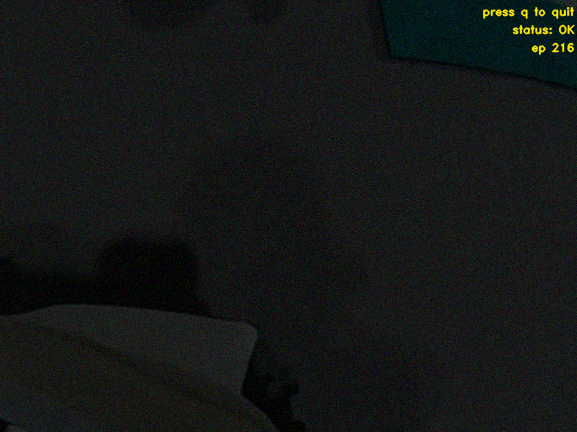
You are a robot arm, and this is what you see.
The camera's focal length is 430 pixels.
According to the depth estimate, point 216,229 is 12 inches from the camera.
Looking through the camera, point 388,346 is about 13 inches away.
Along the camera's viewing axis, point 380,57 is 14 inches out.
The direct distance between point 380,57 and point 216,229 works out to 8 inches.
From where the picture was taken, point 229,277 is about 12 inches away.
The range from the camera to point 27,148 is 11 inches.
